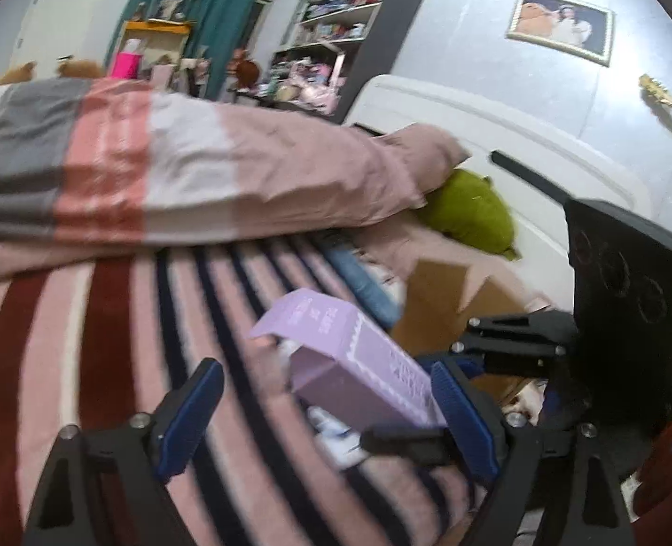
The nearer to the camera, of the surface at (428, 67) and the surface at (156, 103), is the surface at (156, 103).
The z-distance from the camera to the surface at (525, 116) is 0.723 metres.
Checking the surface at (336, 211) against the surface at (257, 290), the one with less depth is the surface at (257, 290).
